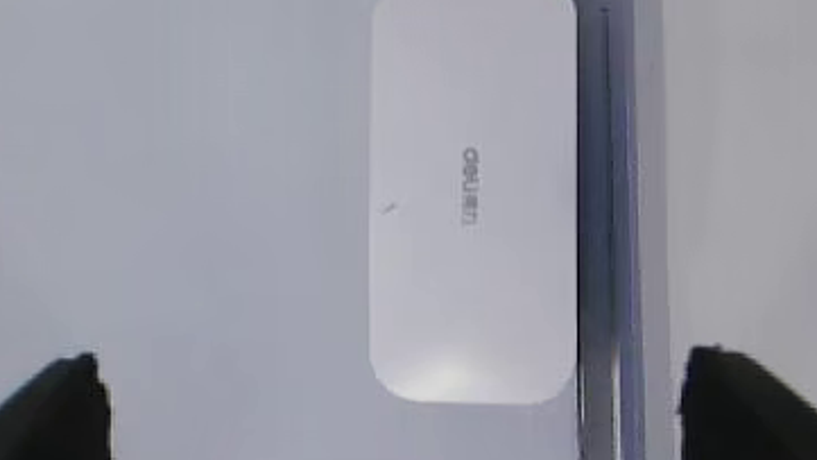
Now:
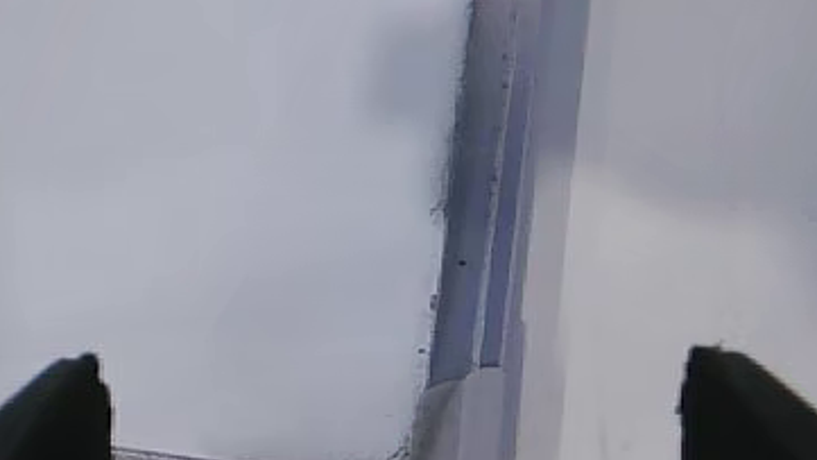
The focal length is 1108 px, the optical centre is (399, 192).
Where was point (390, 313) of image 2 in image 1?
out of view
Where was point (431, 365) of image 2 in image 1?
out of view
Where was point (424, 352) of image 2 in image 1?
out of view
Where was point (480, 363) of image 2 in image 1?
out of view
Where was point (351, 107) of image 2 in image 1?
out of view
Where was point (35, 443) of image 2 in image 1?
on the gripper
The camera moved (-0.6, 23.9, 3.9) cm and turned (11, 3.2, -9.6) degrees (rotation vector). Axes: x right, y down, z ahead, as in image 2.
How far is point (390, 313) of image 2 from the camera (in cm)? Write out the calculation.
Match in image 1: out of view, so can't triangulate
Estimated depth: about 26.8 cm
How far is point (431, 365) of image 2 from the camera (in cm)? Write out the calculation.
Match in image 1: out of view, so can't triangulate
Estimated depth: about 26.4 cm
